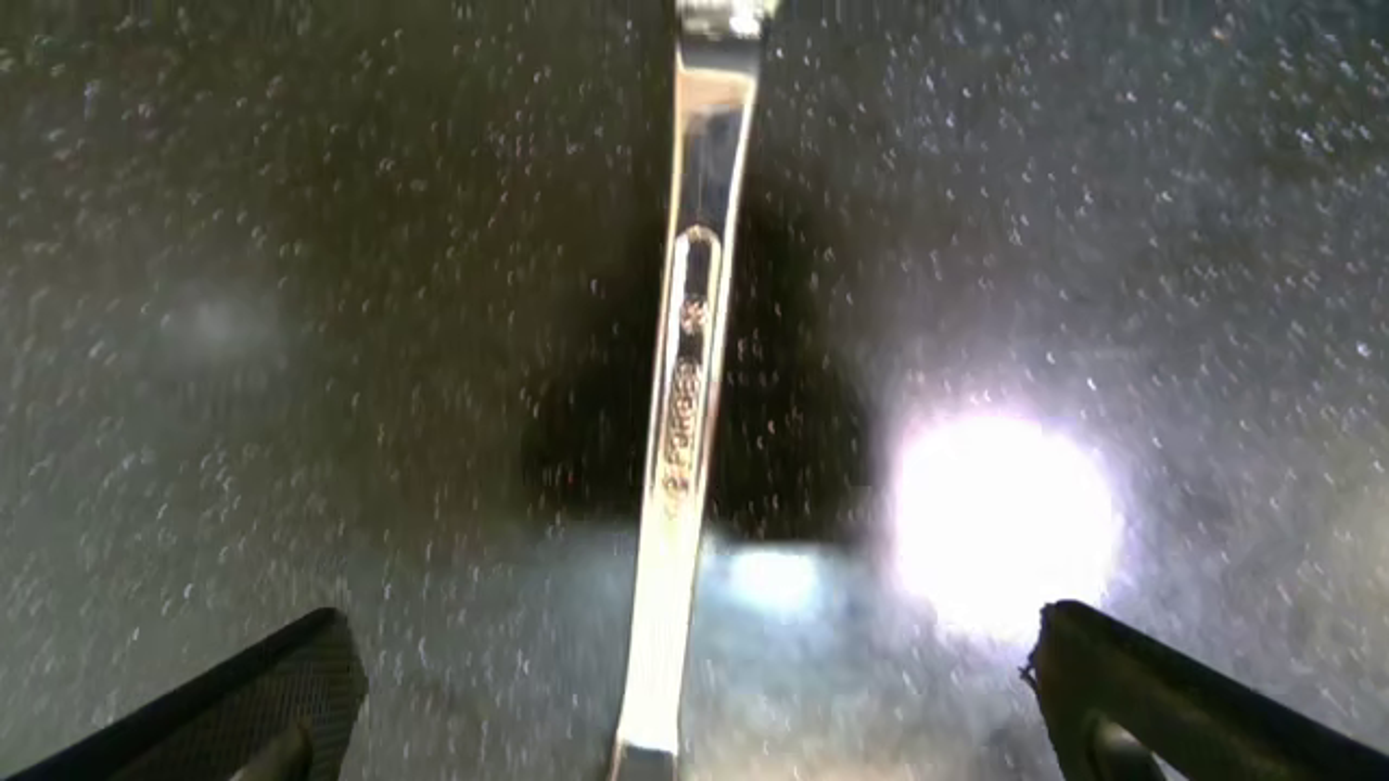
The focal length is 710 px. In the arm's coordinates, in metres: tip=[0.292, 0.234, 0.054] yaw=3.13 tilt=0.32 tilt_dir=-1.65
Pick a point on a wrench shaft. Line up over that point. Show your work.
Wrench shaft: at (693, 372)
Where the gripper would land: (691, 533)
Error right in the picture: about 0.001 m
Error up in the picture: about 0.033 m
Picture right, in the arm's axes = (cos(yaw), sin(yaw)) = (cos(3.13), sin(3.13)) = (-1.000, 0.012)
Picture up, in the arm's axes = (-sin(yaw), cos(yaw)) = (-0.012, -1.000)
Move = error right * picture right + error up * picture up = 0.001 * (-1.000, 0.012) + 0.033 * (-0.012, -1.000) = (-0.001, -0.033) m
Goal = tip + move = (0.292, 0.234) + (-0.001, -0.033) = (0.291, 0.201) m
Length of the move = sqrt((-0.001)^2 + (-0.033)^2) = 0.033 m
Lined up before the move (within 0.02 m)? 0.033 >= 0.02, so no
